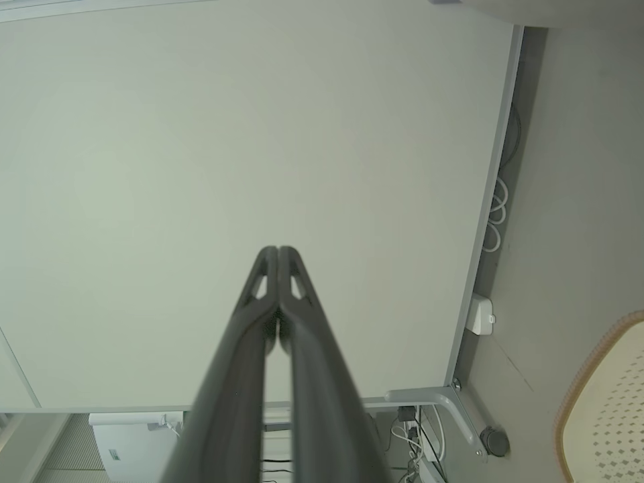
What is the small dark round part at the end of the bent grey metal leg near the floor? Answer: It looks like a caster wheel.
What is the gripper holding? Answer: Nothing, it's empty.
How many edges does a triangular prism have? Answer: A triangular prism has nine edges.
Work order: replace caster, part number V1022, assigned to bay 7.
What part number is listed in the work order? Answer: V1022
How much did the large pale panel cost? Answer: Can't tell from the photo.
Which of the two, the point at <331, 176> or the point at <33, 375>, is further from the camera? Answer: The point at <33, 375>
